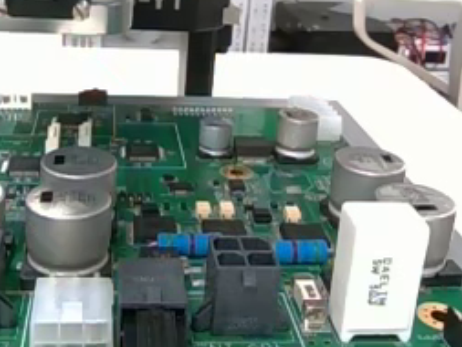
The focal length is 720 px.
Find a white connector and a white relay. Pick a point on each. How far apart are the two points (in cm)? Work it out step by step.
White connector: pixel (75, 324), depth ≈ 13.5 cm
White relay: pixel (377, 265), depth ≈ 14.5 cm
Difference across the image ≈ 6.0 cm
Depth difference = 14.5 - 13.5 = 1.0 cm
Distance = sqrt(difference across the image^2 + depth difference^2) = sqrt(6.0^2 + 1.0^2) = 6.1 cm
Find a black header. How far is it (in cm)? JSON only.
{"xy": [154, 287], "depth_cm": 14.1}
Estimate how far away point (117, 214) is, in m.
0.20
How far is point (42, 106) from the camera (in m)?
0.26
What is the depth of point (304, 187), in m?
0.22
